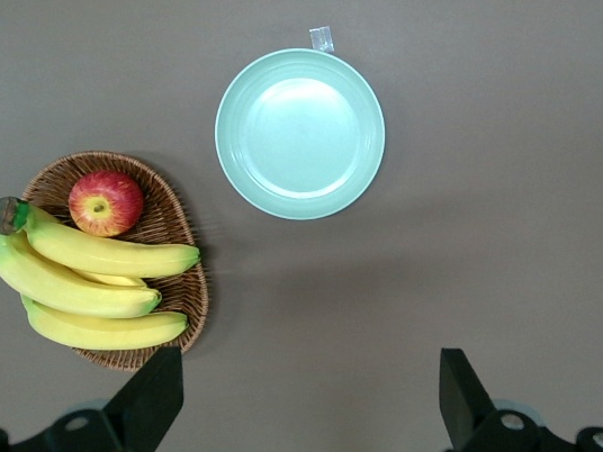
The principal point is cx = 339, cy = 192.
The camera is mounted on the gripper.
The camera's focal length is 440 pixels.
**Relative to the gripper's fingertips, what are the x, y and z of the red apple? Camera axes x right, y down, z forward; units inches.**
(-9.7, -2.2, 12.3)

